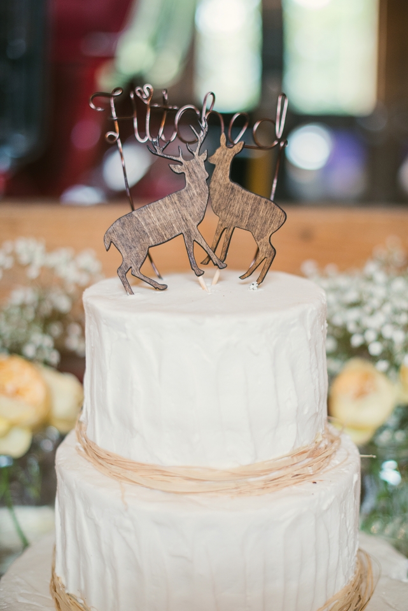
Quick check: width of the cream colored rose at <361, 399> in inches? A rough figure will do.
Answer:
3
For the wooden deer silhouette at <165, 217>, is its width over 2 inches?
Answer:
yes
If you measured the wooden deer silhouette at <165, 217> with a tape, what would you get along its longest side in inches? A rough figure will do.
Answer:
5
